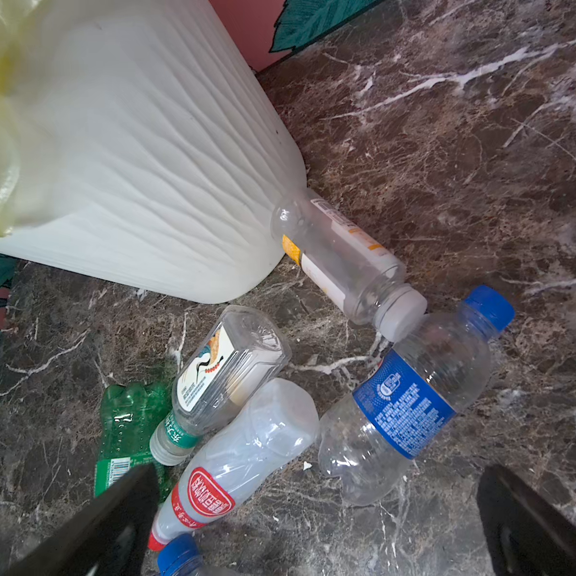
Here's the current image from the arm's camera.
Operator: I need the length of the blue-labelled bottle @ [378, 426]. No need to be exact.
Robot: 0.15 meters.
